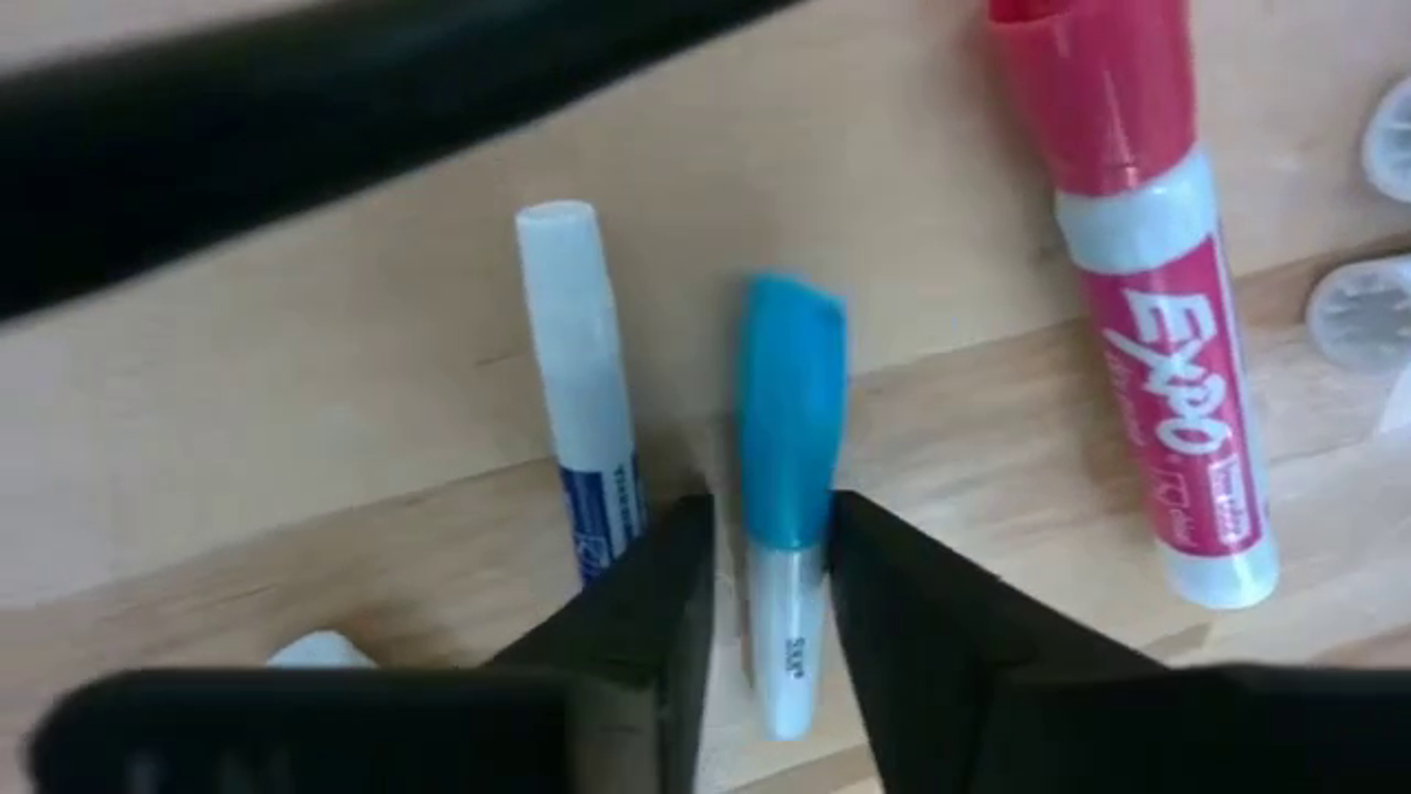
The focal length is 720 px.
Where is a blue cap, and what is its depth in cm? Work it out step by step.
Position in the image: (790, 398)
Opposite edges: (739, 412), (845, 412)
Size in the image = 845 - 739 = 106 px
True size: about 1.4 cm
Depth = focal length * true size / size in the image = 720 * 1.4 / 106 = 9.5 cm
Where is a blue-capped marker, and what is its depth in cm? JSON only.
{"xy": [796, 320], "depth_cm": 8.7}
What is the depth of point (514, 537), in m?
0.10
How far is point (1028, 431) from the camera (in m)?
0.12
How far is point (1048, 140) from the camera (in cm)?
8.1
